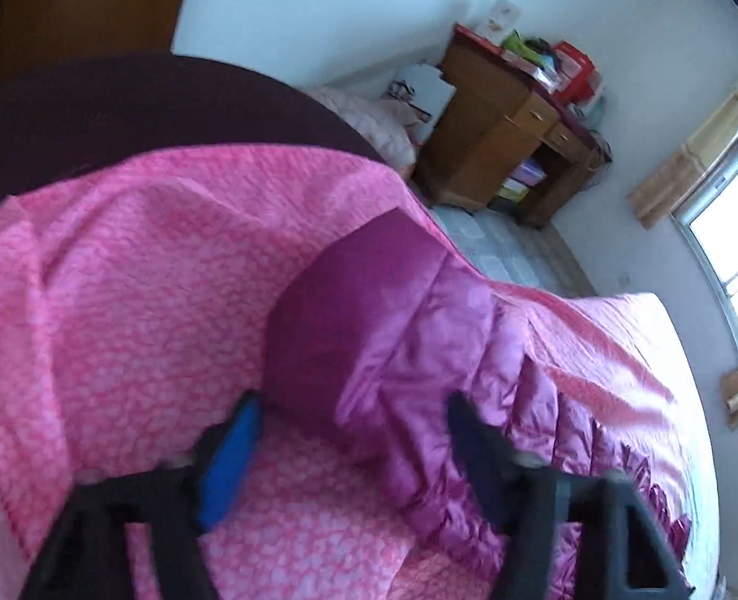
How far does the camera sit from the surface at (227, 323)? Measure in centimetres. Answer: approx. 11.7 centimetres
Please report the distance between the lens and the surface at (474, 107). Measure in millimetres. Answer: approx. 1179 millimetres
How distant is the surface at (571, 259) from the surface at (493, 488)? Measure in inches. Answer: approx. 90.2 inches
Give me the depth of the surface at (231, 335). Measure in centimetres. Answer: approx. 11.5 centimetres
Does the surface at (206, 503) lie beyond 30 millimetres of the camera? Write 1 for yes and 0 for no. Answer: 1
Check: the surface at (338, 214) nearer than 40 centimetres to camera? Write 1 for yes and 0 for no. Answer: 1
